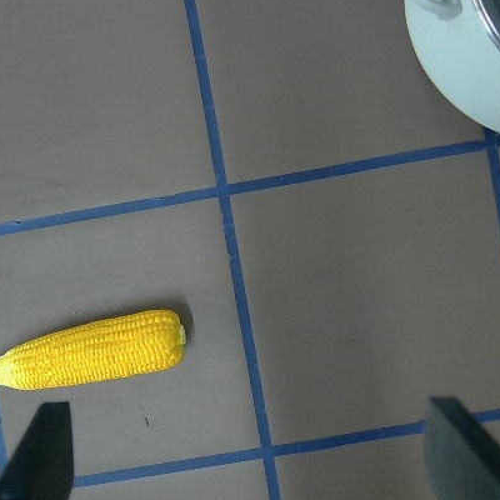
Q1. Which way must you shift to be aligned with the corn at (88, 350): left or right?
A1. Left

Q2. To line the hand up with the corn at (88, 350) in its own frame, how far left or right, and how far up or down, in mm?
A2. Left by 104 mm / down by 96 mm

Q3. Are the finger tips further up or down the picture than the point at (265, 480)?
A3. Up

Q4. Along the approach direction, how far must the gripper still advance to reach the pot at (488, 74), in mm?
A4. Around 255 mm

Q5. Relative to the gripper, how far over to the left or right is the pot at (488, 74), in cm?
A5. Right by 18.9 cm

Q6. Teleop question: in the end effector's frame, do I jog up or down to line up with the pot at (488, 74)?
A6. Up

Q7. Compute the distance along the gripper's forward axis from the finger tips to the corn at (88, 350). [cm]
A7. Around 31.2 cm

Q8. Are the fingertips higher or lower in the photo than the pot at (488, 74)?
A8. Lower

